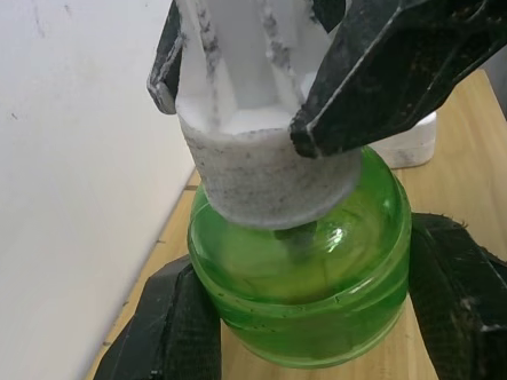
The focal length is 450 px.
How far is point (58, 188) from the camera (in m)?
0.286
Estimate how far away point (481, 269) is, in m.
0.070
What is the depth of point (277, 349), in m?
0.083
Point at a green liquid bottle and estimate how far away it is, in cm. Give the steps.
Location: (310, 293)
Edges: (207, 289), (409, 242)
Size in pixels = sqrt((409 - 207)**2 + (289 - 242)**2) = 207 px
Real size ~ 3.6 cm
Depth = focal length * real size / size in pixels = 450 * 3.6 / 207 = 7.8 cm
